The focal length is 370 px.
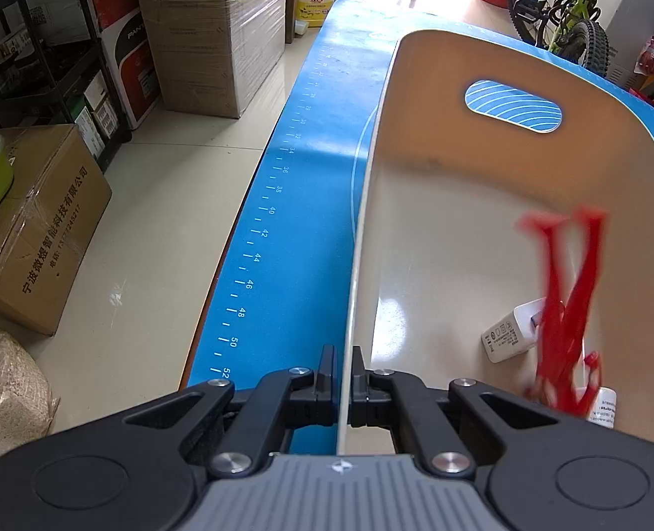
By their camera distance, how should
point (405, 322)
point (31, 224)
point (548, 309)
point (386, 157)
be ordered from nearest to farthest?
point (548, 309) → point (405, 322) → point (386, 157) → point (31, 224)

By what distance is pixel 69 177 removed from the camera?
0.612 meters

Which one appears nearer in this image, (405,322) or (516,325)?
(516,325)

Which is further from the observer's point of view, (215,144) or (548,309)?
(215,144)

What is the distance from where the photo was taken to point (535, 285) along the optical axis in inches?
9.44

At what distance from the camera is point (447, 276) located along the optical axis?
0.785 ft

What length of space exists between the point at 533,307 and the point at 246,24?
874 millimetres

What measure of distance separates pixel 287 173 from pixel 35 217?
577 mm

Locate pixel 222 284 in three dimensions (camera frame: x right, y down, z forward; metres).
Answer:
(-0.065, 0.012, 0.225)

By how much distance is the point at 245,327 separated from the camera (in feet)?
0.702

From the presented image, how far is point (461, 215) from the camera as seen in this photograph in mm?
263

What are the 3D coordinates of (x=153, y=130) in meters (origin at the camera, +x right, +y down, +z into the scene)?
(-0.484, -0.371, 0.904)

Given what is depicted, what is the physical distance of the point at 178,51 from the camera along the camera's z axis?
75.0 cm

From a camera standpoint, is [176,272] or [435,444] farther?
[176,272]

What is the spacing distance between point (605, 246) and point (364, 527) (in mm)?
279

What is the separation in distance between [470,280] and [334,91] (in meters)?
0.209

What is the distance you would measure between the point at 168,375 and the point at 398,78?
1.991ft

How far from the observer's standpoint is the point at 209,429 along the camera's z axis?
0.230 feet

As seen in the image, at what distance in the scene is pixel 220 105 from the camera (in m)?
0.897

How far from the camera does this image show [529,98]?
360 millimetres

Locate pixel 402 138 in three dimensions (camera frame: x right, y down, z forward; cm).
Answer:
(5.6, -9.6, 26.5)

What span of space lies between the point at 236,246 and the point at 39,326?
24.77 inches

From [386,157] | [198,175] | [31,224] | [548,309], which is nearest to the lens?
[548,309]
